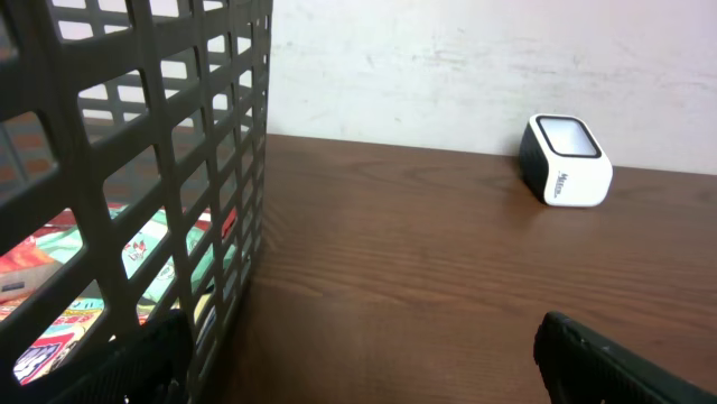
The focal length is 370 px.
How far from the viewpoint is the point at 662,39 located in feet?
1.684

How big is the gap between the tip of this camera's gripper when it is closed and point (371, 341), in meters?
0.207

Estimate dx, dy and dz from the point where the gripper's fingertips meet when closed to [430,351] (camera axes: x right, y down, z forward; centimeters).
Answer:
(5.5, 8.3, 18.9)

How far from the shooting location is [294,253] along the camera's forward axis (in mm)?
370

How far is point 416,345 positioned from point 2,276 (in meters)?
0.290

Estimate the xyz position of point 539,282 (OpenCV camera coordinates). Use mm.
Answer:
(176, 79, 359)

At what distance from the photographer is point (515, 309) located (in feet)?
1.071

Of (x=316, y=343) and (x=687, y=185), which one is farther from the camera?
(x=687, y=185)

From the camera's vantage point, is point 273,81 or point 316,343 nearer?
point 316,343

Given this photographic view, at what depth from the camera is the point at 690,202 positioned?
52.5cm

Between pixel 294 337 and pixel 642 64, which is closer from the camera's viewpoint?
pixel 294 337

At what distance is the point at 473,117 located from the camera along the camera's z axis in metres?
0.591

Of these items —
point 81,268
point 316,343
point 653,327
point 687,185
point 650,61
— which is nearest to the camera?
point 81,268

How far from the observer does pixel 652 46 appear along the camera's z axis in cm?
51.8

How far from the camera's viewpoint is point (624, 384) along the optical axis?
0.064 meters

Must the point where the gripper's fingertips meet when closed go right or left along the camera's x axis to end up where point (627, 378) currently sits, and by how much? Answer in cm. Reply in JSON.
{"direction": "right", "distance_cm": 4.8}

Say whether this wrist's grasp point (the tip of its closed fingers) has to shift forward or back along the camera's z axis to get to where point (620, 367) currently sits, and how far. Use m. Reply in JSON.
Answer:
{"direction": "back", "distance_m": 0.030}

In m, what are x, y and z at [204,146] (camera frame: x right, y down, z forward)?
(-0.072, -0.026, 0.167)

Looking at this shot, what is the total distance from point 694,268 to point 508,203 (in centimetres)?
20.4

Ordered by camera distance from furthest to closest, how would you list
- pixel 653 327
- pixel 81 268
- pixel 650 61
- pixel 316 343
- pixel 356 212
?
1. pixel 650 61
2. pixel 356 212
3. pixel 653 327
4. pixel 316 343
5. pixel 81 268

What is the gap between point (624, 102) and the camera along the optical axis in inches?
22.15

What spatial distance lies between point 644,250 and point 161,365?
499 millimetres

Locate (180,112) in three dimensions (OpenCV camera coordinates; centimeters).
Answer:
(-6.9, -3.5, 13.9)

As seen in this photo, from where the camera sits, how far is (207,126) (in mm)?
168

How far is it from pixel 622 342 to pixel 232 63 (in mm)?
362

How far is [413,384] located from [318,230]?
0.640 ft

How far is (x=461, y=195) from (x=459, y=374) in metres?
0.270
